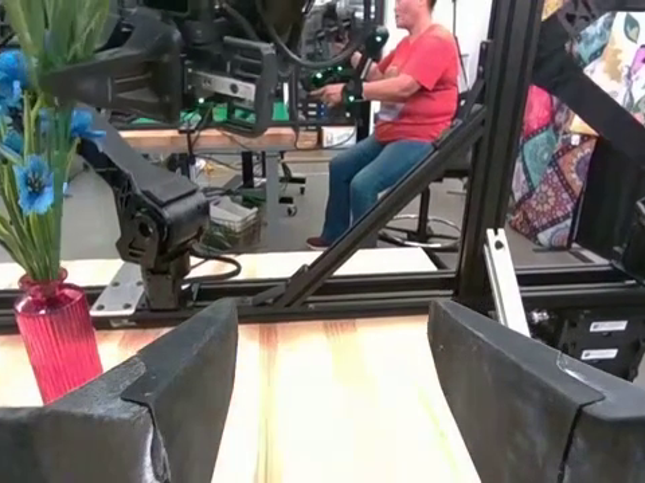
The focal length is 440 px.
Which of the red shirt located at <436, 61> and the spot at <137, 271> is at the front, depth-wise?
The spot at <137, 271> is closest.
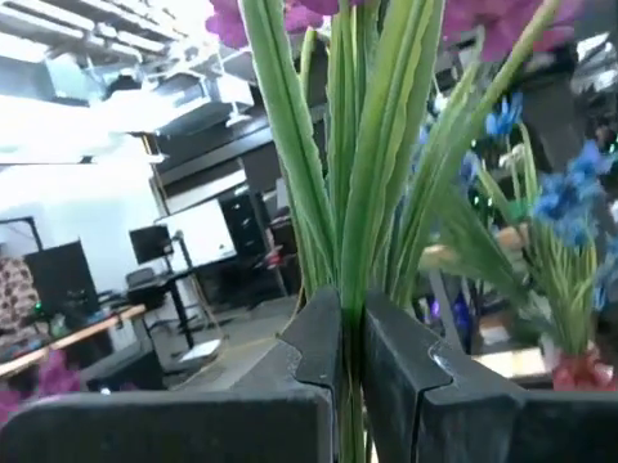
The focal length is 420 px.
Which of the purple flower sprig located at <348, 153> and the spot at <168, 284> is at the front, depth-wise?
The purple flower sprig located at <348, 153> is closest.
